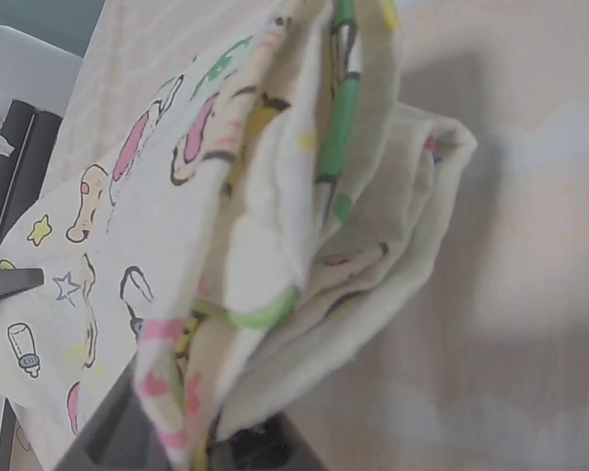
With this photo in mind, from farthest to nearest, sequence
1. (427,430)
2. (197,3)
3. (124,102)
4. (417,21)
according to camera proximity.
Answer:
(124,102), (197,3), (417,21), (427,430)

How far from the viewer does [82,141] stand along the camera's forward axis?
1.391ft

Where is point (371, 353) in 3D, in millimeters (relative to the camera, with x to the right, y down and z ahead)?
(26, 38, 118)

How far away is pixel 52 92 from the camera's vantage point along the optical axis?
1.704 metres

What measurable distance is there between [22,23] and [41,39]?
18.0 cm

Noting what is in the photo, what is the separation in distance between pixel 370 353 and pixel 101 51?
639mm

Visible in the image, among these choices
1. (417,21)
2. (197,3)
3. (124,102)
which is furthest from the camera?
(124,102)

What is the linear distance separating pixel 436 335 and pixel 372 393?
0.027 metres

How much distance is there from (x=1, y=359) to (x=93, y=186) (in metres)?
0.140

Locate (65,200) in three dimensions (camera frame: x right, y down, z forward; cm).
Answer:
(-13.9, -1.7, 18.6)

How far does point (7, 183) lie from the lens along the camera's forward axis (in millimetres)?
1510

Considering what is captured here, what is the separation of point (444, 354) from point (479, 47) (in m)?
0.096

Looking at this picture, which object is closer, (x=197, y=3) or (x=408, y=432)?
(x=408, y=432)

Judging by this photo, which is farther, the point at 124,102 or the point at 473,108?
the point at 124,102

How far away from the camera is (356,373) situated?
0.120m

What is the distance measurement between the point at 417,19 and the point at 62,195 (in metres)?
0.216

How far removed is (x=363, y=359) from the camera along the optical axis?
0.394 feet

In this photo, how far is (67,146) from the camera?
504mm

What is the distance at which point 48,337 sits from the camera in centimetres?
18.5

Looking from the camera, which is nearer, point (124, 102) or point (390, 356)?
point (390, 356)

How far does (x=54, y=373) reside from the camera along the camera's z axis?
0.181m

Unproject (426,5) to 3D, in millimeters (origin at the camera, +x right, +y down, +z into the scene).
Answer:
(58, -85, 124)

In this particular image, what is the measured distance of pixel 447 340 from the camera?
0.342 ft
